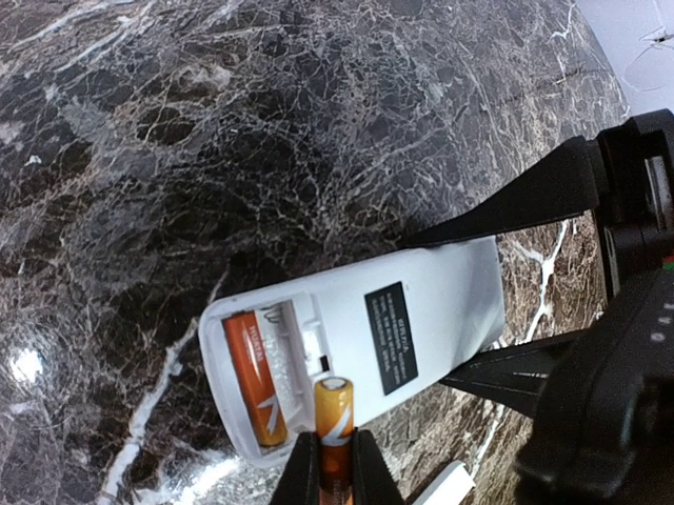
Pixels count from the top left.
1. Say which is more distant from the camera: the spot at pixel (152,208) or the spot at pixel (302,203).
The spot at pixel (302,203) is further away.
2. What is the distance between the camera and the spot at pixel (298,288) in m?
It's 0.106 m away.
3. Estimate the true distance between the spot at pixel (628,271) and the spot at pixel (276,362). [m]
Straight line: 0.104 m.
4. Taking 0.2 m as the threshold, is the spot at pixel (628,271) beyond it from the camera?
no
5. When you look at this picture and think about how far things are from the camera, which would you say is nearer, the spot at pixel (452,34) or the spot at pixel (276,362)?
The nearer one is the spot at pixel (276,362).
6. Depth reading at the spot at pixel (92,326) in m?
0.096 m, roughly.
